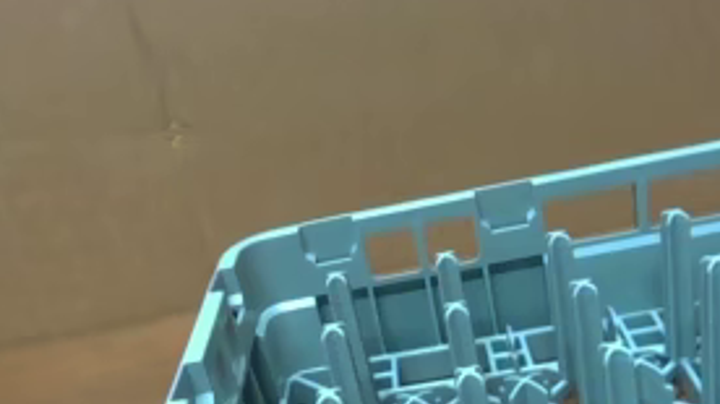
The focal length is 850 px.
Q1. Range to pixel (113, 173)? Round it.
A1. Around 61 cm.

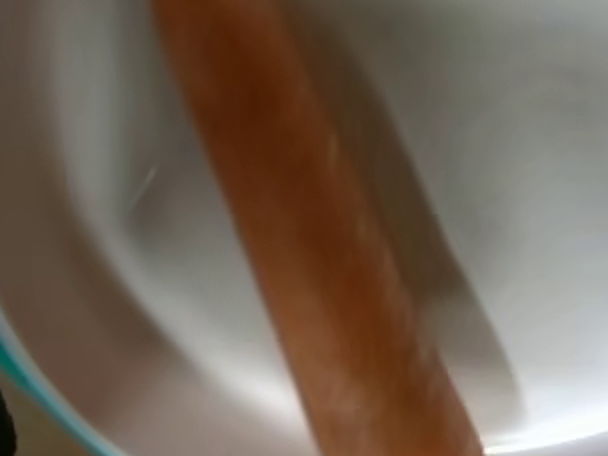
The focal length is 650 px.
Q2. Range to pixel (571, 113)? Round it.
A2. Around 11 cm.

